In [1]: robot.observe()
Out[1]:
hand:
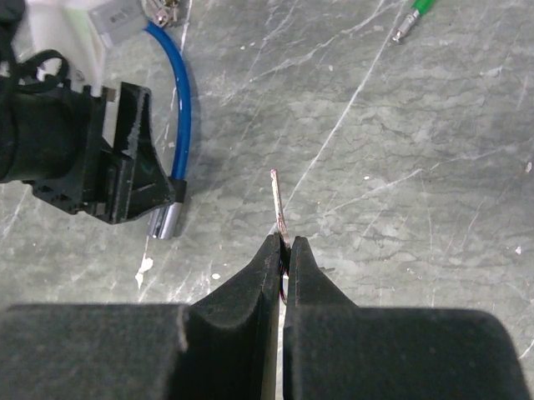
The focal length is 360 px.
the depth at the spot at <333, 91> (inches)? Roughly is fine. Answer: Along the camera's viewing axis, the spot at <333, 91> is 13 in out.
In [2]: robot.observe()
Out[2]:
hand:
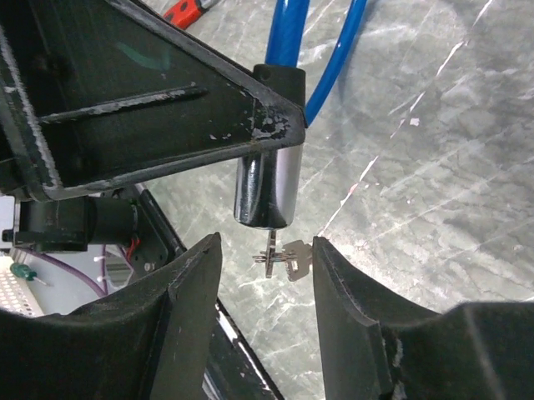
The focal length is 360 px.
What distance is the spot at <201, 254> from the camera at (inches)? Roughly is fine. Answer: From the look of it, the spot at <201, 254> is 5 in from the camera.
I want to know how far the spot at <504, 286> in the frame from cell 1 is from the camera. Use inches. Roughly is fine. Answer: The spot at <504, 286> in the frame from cell 1 sits 11 in from the camera.
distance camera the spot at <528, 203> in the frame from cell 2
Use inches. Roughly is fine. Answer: The distance between the camera and the spot at <528, 203> in the frame from cell 2 comes out to 9 in.
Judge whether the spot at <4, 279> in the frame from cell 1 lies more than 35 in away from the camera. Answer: No
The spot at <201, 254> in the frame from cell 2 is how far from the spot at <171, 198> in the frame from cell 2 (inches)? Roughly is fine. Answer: A string stretched from the spot at <171, 198> in the frame from cell 2 to the spot at <201, 254> in the frame from cell 2 would measure 14 in.
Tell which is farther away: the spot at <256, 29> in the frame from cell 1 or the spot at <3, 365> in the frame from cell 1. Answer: When the spot at <256, 29> in the frame from cell 1 and the spot at <3, 365> in the frame from cell 1 are compared by camera distance, the farther is the spot at <256, 29> in the frame from cell 1.
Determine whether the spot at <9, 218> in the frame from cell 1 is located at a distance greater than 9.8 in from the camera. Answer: Yes
